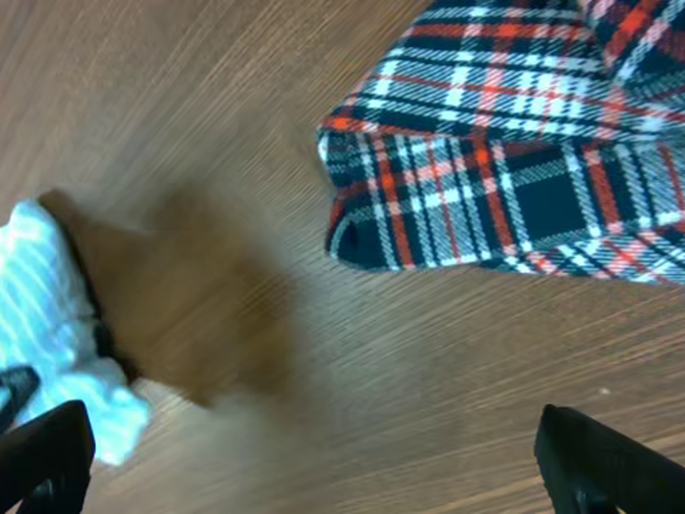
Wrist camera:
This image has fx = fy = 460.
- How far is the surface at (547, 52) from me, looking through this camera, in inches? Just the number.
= 6
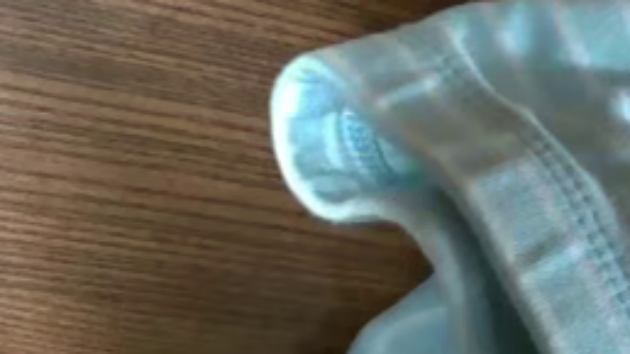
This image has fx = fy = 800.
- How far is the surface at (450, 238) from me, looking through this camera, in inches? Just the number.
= 5
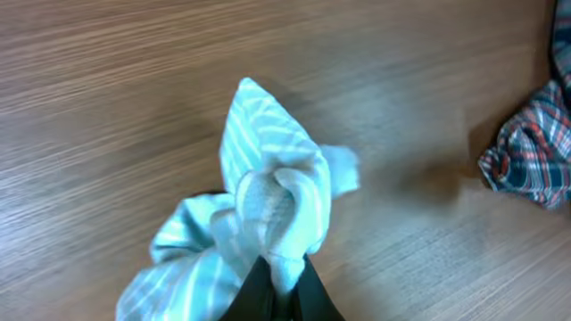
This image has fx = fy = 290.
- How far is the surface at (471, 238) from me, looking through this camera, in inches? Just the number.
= 12
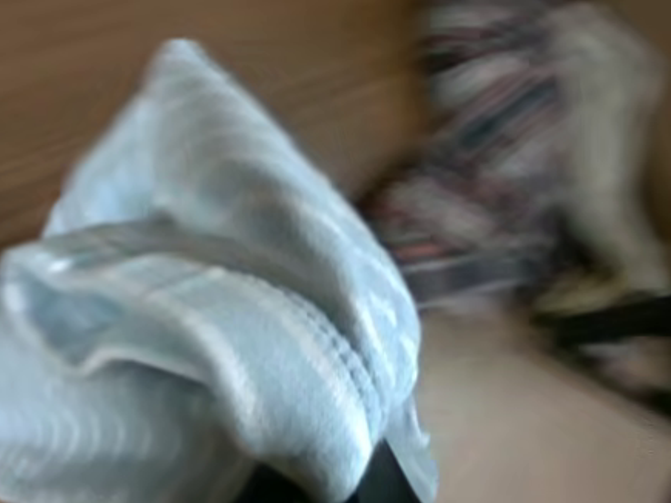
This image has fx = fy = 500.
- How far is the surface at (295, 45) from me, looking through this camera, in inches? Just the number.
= 13
